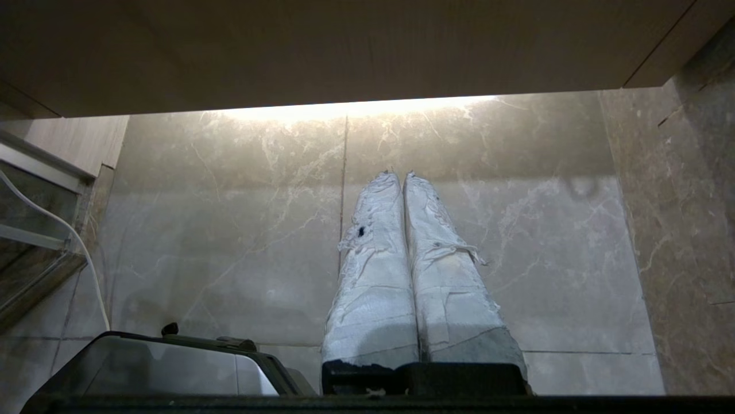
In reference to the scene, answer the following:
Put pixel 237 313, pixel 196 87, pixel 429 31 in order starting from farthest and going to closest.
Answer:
pixel 237 313
pixel 196 87
pixel 429 31

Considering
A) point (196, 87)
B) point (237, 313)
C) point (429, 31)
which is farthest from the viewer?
point (237, 313)

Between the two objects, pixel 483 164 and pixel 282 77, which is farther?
pixel 483 164

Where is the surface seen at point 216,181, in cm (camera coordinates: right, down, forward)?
(-34.2, -5.6, 84.3)

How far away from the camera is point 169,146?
2.918 ft

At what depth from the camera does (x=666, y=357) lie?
60.2 centimetres

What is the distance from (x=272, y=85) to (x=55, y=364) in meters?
0.716

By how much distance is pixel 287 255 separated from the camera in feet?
2.504

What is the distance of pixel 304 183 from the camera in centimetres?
81.5

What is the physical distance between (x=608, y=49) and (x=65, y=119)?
3.260 feet

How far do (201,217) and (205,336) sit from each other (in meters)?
0.255

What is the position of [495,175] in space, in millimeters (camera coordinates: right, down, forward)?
(267, -65, 769)

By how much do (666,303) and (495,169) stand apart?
370 millimetres

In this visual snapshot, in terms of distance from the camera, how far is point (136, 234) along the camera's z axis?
2.696ft

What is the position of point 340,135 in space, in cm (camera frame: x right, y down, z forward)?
(-6.0, -16.0, 84.3)

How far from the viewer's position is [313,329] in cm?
70.7

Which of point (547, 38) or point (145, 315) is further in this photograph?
point (145, 315)

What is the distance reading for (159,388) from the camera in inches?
18.82

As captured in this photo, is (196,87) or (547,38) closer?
(547,38)

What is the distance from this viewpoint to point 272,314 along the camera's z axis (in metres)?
0.726

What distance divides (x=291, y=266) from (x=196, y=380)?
31.0 centimetres

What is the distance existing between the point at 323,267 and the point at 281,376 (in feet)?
0.902

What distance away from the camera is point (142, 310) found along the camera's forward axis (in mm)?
759
